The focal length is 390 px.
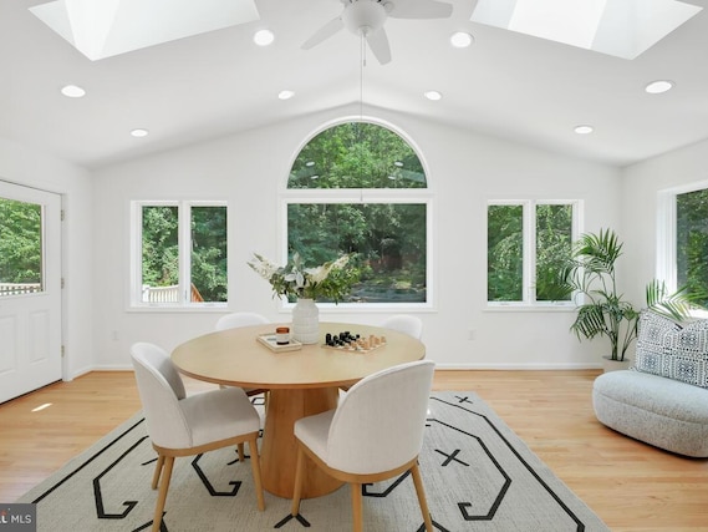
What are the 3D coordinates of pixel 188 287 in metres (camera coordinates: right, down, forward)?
(-1.89, 0.24, 4.39)

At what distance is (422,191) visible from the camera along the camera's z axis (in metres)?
4.38

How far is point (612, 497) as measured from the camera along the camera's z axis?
2062 millimetres

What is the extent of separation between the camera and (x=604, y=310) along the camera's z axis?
13.1ft

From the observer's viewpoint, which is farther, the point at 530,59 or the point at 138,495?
the point at 530,59

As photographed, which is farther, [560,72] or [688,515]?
[560,72]

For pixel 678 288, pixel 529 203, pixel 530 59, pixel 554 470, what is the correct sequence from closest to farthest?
1. pixel 554 470
2. pixel 530 59
3. pixel 678 288
4. pixel 529 203

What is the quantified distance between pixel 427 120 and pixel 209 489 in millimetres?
3953

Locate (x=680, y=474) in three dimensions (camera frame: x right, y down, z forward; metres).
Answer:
(1.90, 1.21, 2.29)

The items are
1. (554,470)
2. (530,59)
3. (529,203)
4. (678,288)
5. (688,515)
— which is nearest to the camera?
(688,515)

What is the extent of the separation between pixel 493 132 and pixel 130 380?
4614 mm

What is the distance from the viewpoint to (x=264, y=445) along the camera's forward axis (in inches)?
82.4

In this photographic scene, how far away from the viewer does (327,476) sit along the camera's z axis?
6.67 feet

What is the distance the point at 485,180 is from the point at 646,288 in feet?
6.37

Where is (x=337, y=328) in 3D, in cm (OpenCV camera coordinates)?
(-12, 45, 281)

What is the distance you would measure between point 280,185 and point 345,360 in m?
2.88

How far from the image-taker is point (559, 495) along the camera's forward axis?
6.73 ft

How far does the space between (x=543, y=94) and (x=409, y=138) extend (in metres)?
1.49

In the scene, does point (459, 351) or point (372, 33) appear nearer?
point (372, 33)

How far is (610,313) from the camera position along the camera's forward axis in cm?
393

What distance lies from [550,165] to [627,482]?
326 centimetres

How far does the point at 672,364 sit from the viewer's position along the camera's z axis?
276 centimetres

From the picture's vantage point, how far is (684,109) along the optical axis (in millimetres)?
2952
